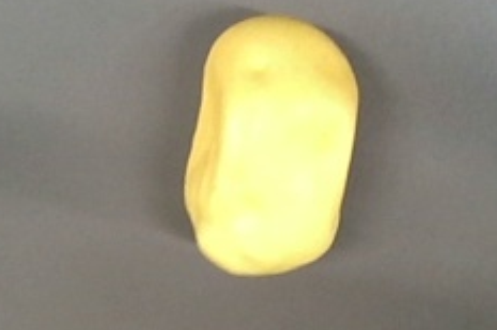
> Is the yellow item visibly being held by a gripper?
No, nothing visibly holds it
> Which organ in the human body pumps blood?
The heart
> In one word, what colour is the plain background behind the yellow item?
Grey
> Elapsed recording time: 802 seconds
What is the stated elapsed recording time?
The elapsed recording time is 802 seconds.
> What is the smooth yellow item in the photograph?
A potato-shaped lump
> What width must the gripper clear to close on the potato at pixel 273,144? Tell me briefly.
Something like 6 centimeters.
> From where this photo was taken, how far away is the potato at pixel 273,144? Tell me briefly.
Maybe 29 centimeters.
> The potato at pixel 273,144: how long? Tell me briefly.
About 10 centimeters.
